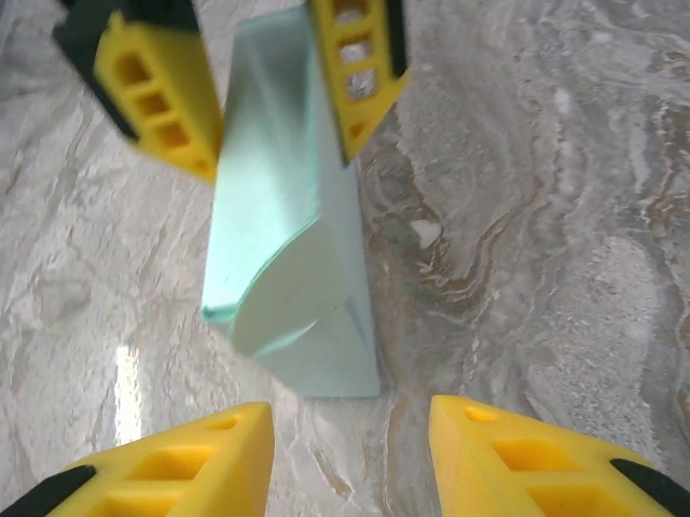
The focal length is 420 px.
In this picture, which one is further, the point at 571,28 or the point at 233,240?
the point at 571,28

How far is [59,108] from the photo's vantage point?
1.123 feet

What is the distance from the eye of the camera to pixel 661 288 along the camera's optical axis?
240mm

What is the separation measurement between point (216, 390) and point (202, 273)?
73 mm

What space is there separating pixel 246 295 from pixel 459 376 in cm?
14.2

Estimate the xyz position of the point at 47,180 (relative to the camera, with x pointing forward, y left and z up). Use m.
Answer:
(0.296, 0.212, 0.056)

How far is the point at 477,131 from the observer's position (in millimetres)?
317

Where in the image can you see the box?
[291, 248]

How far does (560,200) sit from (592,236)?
0.104 feet

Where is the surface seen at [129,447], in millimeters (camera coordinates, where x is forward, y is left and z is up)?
(71, 37, -32)

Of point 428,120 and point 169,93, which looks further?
point 428,120

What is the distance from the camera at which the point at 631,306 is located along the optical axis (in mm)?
234

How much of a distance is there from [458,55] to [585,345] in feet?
0.902

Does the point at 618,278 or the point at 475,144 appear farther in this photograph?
the point at 475,144

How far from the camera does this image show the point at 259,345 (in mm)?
131

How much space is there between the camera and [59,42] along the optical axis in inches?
4.74

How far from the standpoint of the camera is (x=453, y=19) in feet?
1.337

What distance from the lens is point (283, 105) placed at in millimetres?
148
